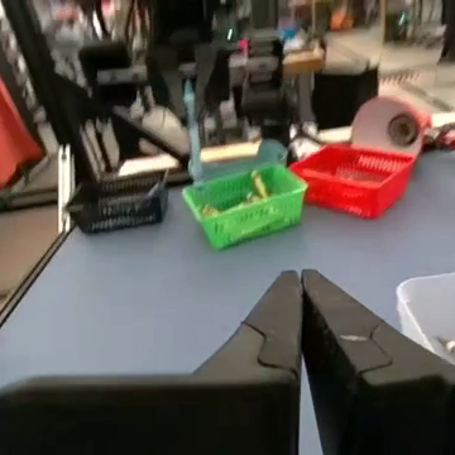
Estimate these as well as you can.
[request] Of the two upright gridlines in a rule-of-thirds overlay, which one, right or left, is more distant from the red basket at pixel (369, 191)?
[reply] left
[request] Suppose the black basket at pixel (120, 202) gets nudged to the left in the picture; would it end up more centred?
[reply] no
